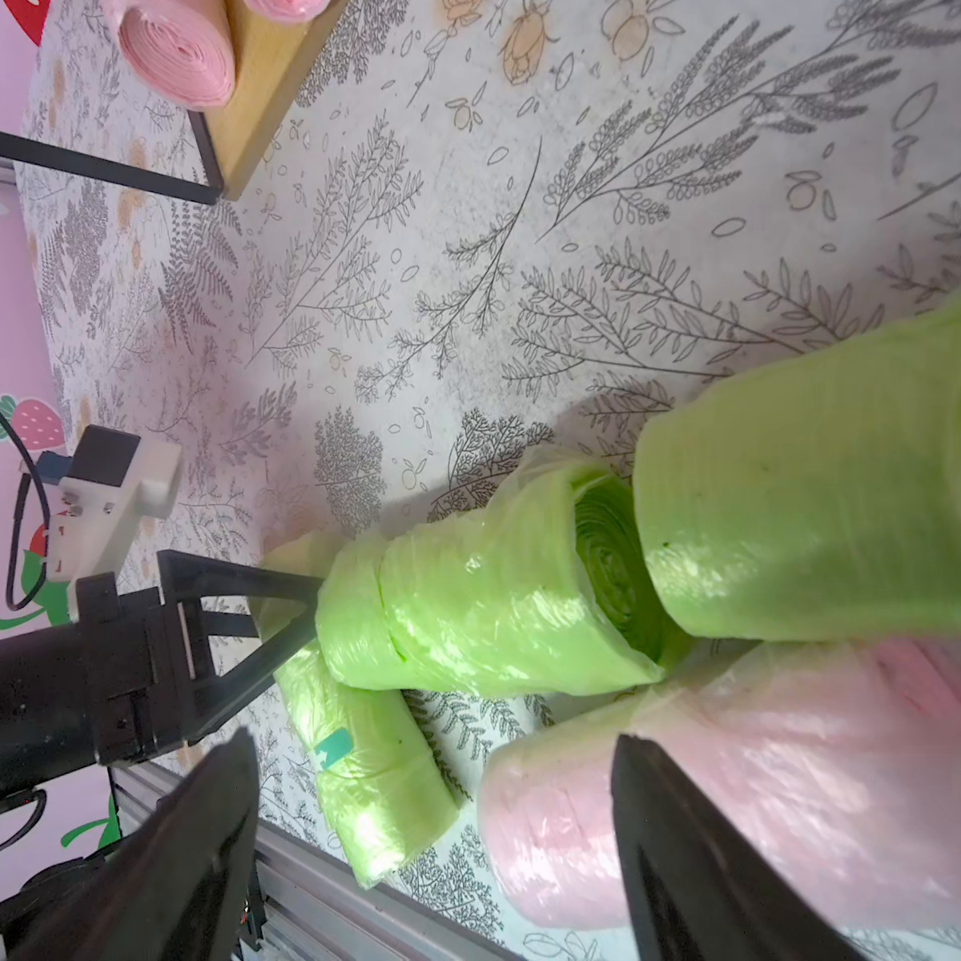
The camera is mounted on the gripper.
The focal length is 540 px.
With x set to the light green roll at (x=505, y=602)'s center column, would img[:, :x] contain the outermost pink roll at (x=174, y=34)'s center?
Yes.
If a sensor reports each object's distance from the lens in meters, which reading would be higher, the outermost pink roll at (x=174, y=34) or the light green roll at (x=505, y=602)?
The outermost pink roll.
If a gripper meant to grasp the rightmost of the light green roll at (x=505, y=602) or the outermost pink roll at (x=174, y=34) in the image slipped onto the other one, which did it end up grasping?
The outermost pink roll.
